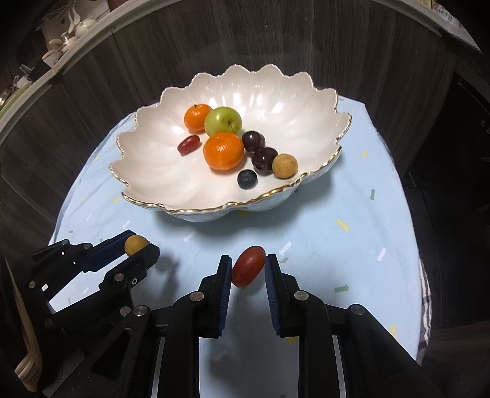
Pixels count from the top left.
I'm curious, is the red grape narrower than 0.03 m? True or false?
true
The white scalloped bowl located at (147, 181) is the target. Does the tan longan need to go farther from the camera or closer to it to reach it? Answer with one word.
farther
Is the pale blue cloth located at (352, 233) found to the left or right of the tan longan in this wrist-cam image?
right
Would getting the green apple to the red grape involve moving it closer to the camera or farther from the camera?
closer
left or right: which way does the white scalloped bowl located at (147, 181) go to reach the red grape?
right
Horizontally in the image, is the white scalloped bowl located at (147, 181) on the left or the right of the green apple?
left
